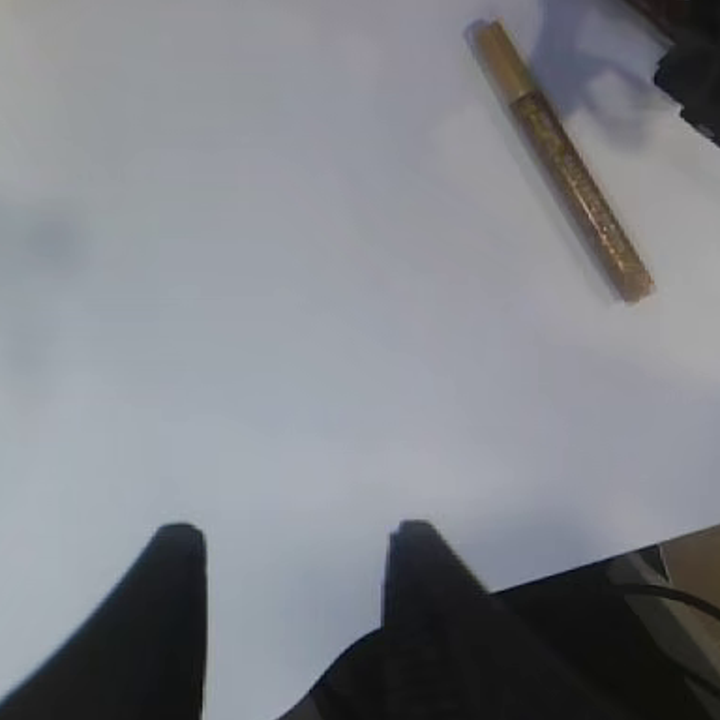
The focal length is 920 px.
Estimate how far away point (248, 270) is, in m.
0.375
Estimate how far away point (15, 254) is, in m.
0.365
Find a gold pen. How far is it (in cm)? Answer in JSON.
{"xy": [535, 117], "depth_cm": 37.6}
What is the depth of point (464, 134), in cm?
38.4
